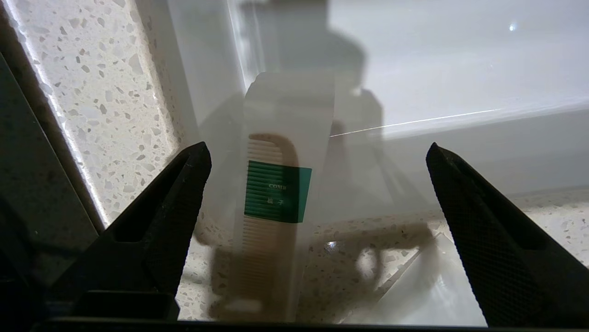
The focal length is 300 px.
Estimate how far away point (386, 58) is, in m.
0.245
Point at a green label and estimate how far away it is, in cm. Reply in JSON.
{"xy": [277, 188], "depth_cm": 13.8}
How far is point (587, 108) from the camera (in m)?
0.253
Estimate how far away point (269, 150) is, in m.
0.133
